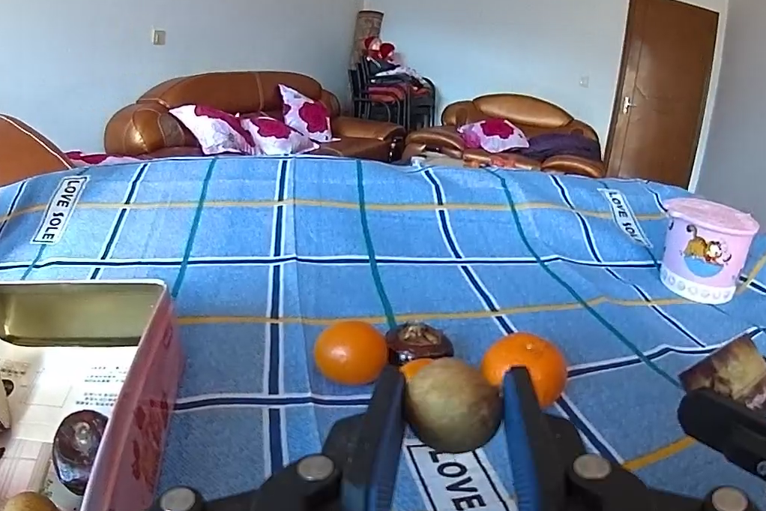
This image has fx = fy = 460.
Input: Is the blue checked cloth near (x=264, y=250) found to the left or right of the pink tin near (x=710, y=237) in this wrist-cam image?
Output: left
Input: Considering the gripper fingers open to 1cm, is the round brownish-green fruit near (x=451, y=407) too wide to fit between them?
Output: Yes
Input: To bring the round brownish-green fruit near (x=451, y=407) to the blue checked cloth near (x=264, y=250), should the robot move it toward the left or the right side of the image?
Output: left
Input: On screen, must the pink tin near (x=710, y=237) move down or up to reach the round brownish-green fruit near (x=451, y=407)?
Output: down
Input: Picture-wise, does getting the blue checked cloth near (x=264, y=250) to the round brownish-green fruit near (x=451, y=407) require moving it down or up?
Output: down
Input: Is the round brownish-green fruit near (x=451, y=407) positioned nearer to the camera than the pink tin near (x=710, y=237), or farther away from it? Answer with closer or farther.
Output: closer
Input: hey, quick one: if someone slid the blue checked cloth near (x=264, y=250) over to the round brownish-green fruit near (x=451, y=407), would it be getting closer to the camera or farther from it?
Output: closer
